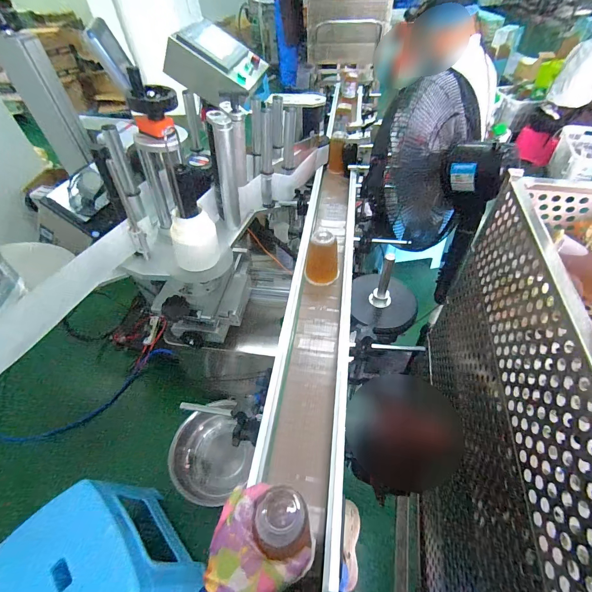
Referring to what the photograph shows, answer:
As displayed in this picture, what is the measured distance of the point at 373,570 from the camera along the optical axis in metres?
1.108

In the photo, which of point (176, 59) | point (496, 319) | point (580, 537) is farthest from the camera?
point (176, 59)

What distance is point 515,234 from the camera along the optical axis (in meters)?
0.471

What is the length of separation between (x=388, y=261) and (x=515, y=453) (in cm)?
36.9

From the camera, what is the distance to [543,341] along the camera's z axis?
37.0 centimetres

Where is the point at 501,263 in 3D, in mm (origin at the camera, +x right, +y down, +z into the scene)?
(331, -52, 504)

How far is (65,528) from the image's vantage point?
2.720 ft

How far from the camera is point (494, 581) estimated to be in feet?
1.329

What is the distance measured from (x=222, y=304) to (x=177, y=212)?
41.2cm

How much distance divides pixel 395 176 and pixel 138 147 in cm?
63.9

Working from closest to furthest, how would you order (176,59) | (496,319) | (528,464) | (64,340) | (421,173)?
(528,464), (496,319), (421,173), (176,59), (64,340)

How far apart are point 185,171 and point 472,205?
0.680 m

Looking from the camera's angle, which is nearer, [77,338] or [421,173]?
[421,173]

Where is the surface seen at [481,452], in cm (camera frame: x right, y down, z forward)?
(29.0, 24.4, 48.8)

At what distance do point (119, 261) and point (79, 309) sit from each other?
1.095 meters

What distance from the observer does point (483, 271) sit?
570 millimetres

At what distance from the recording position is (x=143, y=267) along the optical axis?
2.649 ft

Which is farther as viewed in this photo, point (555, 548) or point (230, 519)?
point (230, 519)

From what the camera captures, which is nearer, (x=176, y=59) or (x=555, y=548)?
(x=555, y=548)

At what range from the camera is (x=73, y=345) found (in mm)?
1607

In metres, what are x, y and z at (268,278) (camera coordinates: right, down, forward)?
(-0.115, -0.072, 1.294)

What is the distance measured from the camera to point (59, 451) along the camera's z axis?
1.529 metres

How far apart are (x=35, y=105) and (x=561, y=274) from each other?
4.696ft
